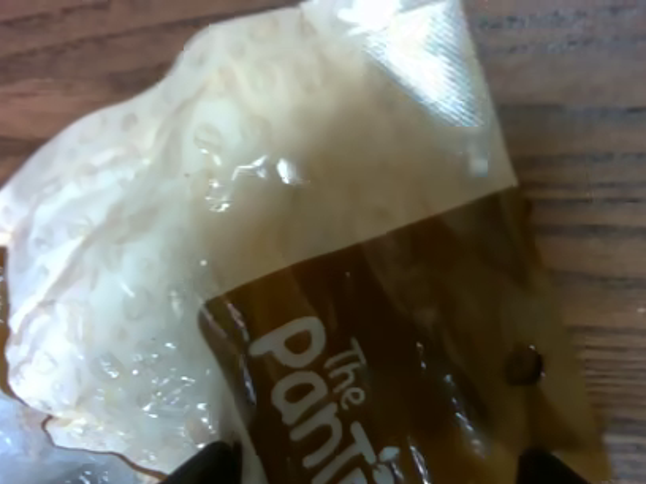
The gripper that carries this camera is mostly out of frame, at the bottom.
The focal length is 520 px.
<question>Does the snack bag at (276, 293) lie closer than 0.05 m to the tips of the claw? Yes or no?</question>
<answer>yes</answer>
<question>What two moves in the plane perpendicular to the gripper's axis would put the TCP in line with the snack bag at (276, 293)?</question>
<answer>left: 0.019 m; up: 0.030 m</answer>
